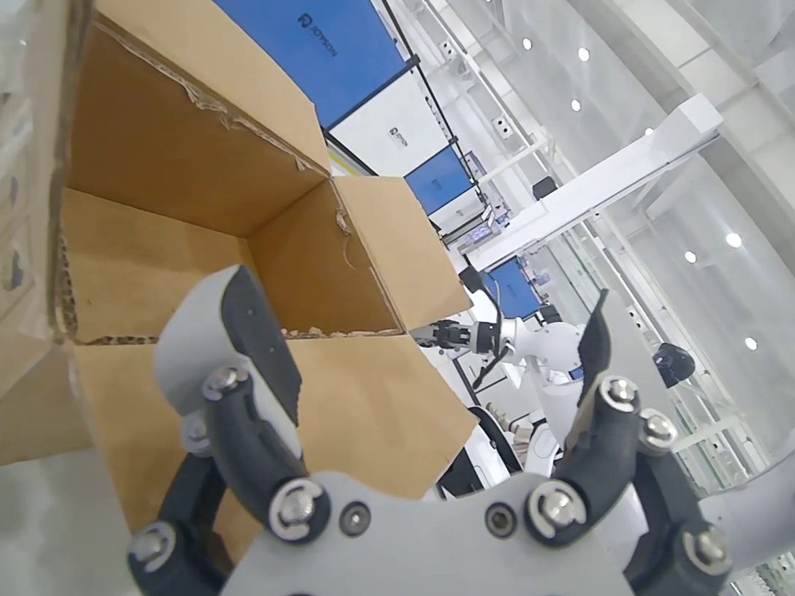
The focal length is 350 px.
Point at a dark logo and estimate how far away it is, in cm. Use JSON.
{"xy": [305, 19], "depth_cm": 225.8}
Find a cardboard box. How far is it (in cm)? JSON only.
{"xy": [157, 154], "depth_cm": 30.6}
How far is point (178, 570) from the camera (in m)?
0.060
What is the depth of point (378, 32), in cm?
255.9
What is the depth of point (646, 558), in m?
0.067
